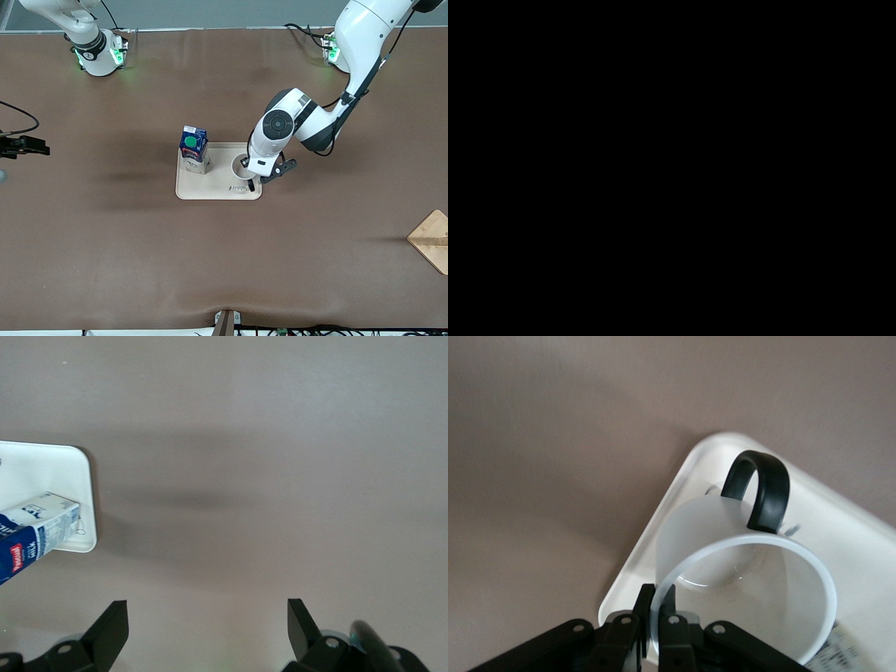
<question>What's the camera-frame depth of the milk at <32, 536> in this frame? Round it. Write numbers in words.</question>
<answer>forty-three centimetres</answer>
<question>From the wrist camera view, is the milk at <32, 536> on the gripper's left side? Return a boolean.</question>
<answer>true</answer>
